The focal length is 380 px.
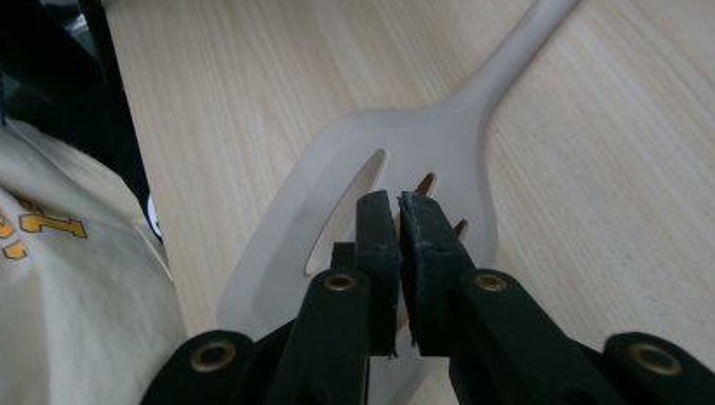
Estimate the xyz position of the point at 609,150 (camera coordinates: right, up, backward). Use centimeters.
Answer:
(9.5, 2.0, -14.1)

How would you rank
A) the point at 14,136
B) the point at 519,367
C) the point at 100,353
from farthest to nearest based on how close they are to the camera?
the point at 14,136 > the point at 100,353 > the point at 519,367

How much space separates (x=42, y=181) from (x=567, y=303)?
0.883ft

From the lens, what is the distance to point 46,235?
18.5cm

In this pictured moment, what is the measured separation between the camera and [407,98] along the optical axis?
0.536 feet

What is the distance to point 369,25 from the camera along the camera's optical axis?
17.6cm

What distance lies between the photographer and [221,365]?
0.177ft

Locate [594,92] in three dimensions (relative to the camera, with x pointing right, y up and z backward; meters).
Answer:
(0.093, 0.043, -0.147)

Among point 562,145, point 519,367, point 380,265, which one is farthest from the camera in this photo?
point 562,145

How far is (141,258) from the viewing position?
207 mm

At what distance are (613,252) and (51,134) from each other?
32.3 cm

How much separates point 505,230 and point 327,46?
0.116 metres

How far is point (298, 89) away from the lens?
177 mm

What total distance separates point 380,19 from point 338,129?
0.079 metres

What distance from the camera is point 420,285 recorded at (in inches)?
2.95

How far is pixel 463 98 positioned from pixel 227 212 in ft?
0.371

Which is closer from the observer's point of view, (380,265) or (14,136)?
(380,265)

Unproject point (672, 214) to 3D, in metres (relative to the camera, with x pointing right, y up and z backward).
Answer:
(0.111, -0.004, -0.131)

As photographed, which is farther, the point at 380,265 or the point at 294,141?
the point at 294,141

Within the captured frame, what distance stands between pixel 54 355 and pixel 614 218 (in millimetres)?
237

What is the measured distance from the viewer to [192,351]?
5.6cm

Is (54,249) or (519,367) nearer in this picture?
(519,367)

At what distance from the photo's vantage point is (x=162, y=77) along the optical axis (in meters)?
0.197
